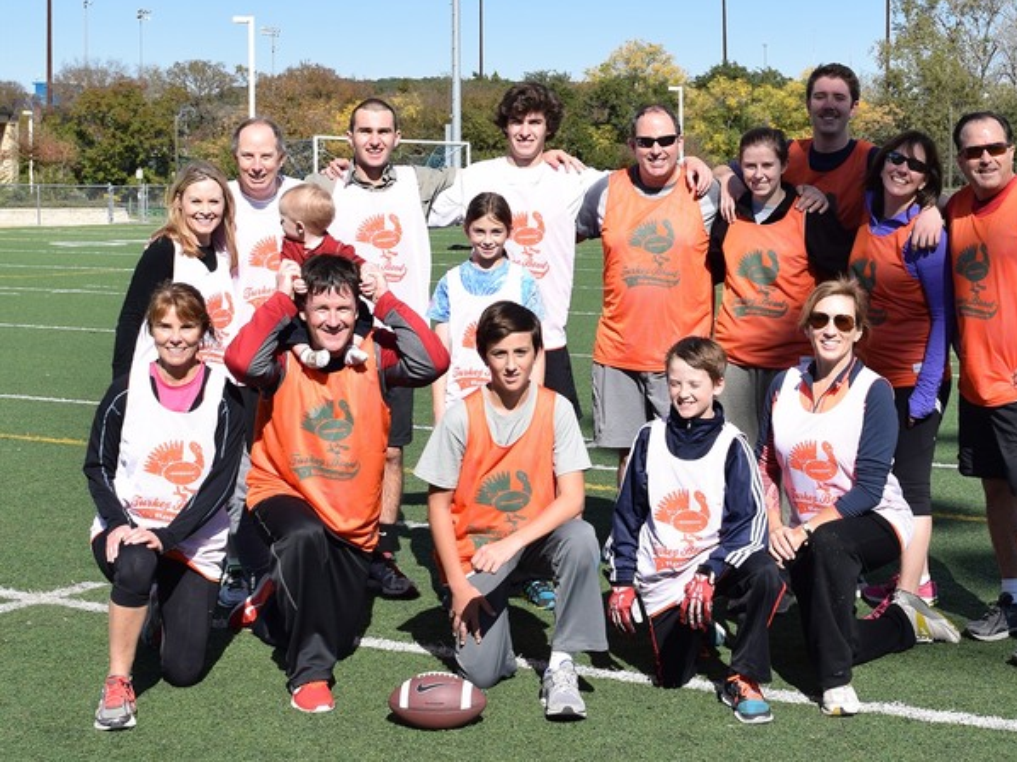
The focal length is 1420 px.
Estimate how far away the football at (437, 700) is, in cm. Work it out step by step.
Opposite edges: (388, 702), (486, 702)
Actual size ≈ 30.7 cm
Size in the image = 486 − 388 = 98 px
Depth = focal length × actual size / size in the image = 1420 × 30.7 / 98 = 444.8 cm
